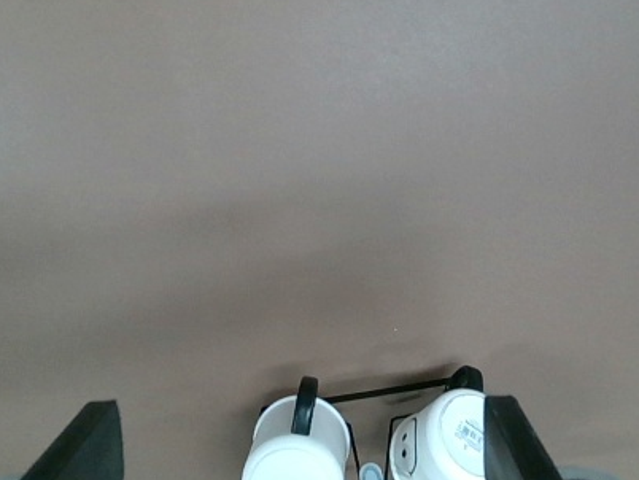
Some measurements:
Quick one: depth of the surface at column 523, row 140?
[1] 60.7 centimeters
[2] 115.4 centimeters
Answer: [1]
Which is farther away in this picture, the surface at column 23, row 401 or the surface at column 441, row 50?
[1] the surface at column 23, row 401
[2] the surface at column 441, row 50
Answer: [1]
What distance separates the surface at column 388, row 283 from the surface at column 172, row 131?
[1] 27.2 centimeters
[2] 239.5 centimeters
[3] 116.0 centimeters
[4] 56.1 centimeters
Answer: [1]
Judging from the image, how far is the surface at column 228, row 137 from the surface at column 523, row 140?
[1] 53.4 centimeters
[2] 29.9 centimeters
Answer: [2]
